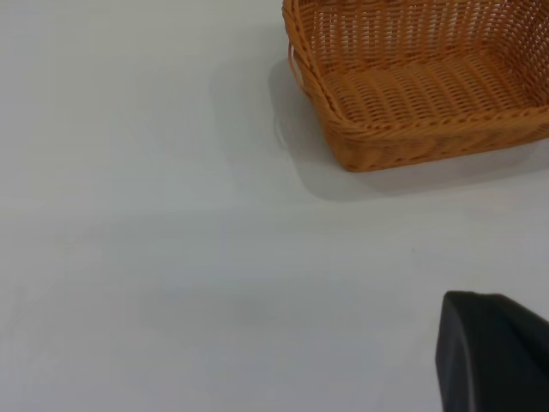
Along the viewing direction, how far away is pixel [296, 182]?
Approx. 17.9 in.
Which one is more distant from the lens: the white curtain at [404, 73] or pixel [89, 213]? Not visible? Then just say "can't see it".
can't see it
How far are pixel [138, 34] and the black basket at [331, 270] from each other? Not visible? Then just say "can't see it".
can't see it
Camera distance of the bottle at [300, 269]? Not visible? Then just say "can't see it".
can't see it
